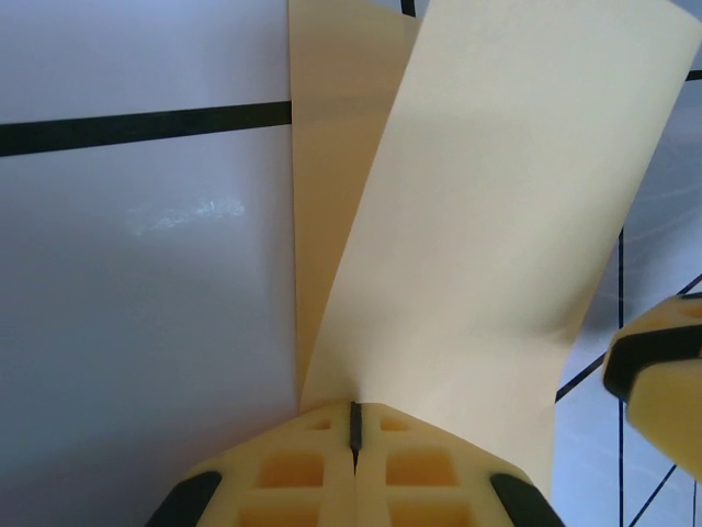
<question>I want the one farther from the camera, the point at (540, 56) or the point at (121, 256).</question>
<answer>the point at (540, 56)</answer>
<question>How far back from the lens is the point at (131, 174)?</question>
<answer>6.4 cm</answer>
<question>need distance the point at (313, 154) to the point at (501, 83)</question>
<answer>5.6 cm</answer>
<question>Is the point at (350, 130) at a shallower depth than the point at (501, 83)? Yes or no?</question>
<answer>yes</answer>
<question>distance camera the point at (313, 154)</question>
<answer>8.0 cm</answer>
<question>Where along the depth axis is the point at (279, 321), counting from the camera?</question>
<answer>8.2 cm</answer>
